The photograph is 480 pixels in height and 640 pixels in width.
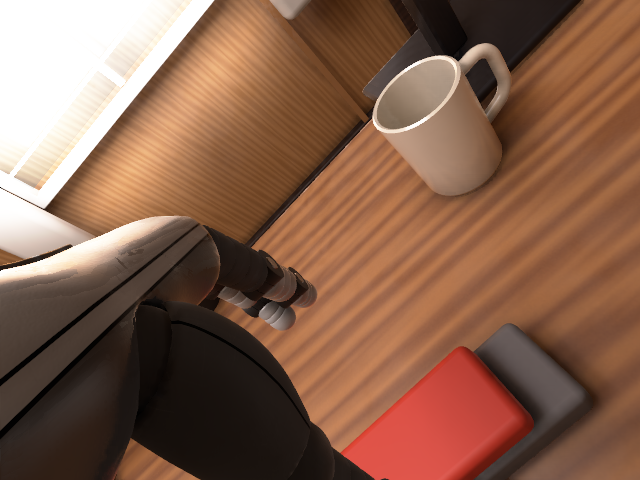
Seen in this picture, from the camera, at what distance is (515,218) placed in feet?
1.056

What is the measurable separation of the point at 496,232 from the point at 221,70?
134.5 centimetres

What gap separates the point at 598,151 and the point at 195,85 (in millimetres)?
1378

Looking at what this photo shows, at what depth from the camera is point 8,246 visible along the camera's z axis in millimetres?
1325

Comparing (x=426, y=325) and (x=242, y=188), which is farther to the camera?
(x=242, y=188)

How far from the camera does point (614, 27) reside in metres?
0.349

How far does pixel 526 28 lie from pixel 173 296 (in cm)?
44.0

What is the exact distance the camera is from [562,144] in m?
0.327

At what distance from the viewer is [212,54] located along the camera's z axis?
1402 mm

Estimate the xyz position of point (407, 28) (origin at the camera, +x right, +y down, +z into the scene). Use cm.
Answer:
(32.8, -79.4, 155.1)

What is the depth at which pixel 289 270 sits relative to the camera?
193 mm

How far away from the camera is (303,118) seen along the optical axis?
5.387 ft

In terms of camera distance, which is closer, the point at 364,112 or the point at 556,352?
the point at 556,352

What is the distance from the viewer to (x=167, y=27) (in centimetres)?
131.4

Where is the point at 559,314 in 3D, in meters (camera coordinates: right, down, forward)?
(0.156, 0.048, 0.268)

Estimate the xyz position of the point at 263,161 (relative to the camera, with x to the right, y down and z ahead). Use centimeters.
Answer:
(-22.9, -31.8, 167.5)

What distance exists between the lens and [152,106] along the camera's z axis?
1418 mm

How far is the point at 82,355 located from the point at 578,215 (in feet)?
1.045

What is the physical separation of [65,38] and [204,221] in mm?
781

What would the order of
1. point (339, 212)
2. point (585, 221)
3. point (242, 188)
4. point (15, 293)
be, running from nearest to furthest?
1. point (15, 293)
2. point (585, 221)
3. point (339, 212)
4. point (242, 188)

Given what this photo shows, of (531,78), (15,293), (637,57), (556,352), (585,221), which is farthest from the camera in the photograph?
(531,78)

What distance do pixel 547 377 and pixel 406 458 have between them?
0.091m

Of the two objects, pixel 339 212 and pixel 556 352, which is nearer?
pixel 556 352
